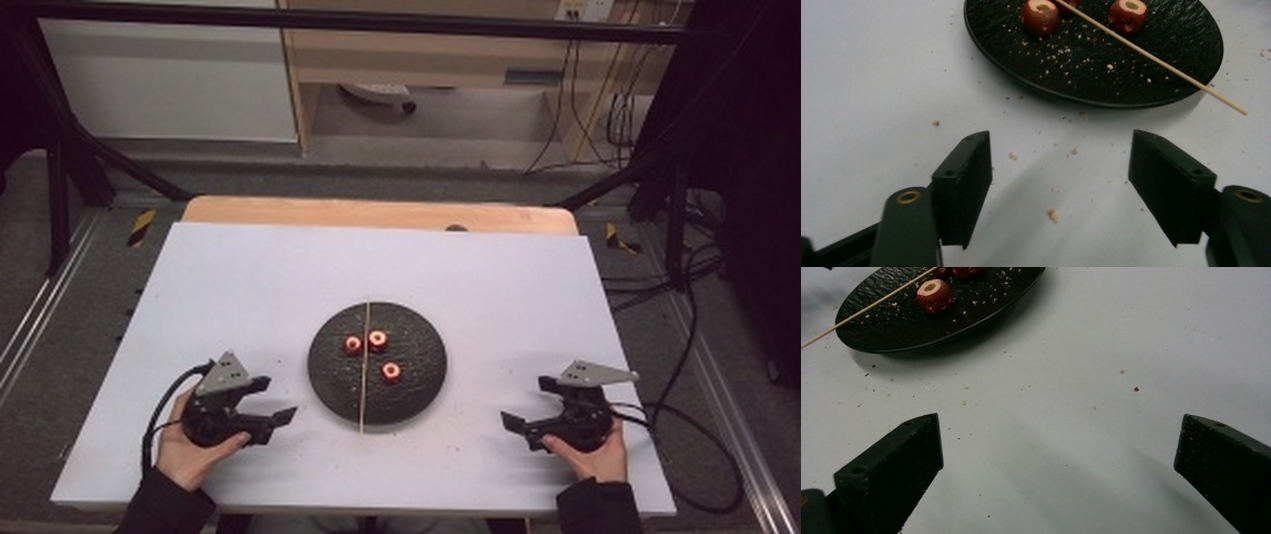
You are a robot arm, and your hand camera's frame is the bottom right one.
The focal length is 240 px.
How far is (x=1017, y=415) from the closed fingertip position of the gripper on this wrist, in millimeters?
37

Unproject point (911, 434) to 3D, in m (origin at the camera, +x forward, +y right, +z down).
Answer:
(0.070, -0.037, 0.010)

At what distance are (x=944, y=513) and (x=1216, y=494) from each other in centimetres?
11.3

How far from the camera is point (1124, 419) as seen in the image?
5.01 inches

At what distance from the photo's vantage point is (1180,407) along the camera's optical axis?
12.4cm

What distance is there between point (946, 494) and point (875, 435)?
2.88 inches

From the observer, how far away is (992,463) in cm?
12.9

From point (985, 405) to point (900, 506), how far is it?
93 mm

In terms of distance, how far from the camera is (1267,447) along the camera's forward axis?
0.207 feet

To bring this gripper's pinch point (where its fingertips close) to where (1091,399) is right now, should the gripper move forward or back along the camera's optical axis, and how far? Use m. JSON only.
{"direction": "forward", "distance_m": 0.027}

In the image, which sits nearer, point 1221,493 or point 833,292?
point 1221,493

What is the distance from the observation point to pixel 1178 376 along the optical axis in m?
0.136

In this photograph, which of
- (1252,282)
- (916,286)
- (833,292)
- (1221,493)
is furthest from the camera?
(833,292)

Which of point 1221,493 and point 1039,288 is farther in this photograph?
point 1039,288

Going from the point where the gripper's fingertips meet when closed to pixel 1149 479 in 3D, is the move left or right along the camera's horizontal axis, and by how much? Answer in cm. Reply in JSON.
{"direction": "right", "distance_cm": 4.2}

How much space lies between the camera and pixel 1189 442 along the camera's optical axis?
8.0cm

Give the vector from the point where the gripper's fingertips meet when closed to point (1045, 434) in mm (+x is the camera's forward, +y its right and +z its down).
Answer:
(20, -3, 12)

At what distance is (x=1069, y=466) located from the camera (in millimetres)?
119

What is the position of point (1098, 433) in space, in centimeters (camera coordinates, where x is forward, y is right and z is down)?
(12.6, 3.3, 1.7)

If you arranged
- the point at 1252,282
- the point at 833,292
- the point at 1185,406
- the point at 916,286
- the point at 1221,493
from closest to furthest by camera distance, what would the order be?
the point at 1221,493, the point at 1185,406, the point at 1252,282, the point at 916,286, the point at 833,292

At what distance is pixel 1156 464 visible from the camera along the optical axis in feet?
0.363

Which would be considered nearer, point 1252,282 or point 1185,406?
point 1185,406

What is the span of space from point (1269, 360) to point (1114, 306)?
9.9 centimetres

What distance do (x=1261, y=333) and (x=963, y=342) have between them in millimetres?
200

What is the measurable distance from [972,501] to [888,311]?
21.3 centimetres

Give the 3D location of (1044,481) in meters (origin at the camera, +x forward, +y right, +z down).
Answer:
(0.117, 0.004, 0.040)

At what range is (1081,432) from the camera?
0.421 ft
